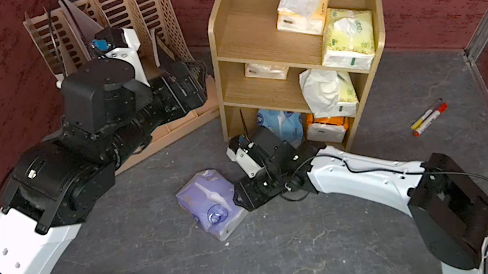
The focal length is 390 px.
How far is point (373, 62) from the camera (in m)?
0.735
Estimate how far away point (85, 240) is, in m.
0.863
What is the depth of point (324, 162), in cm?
61.9
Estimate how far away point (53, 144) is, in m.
0.429
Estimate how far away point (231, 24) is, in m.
0.835
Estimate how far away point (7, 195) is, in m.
0.386
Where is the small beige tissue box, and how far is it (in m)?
(268, 71), 0.907 m
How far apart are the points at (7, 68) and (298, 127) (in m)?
0.672
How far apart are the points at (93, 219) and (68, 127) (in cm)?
57.6
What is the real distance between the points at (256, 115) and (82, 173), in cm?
64.7
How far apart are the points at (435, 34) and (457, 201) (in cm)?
81.8
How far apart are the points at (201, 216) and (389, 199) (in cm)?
45.7
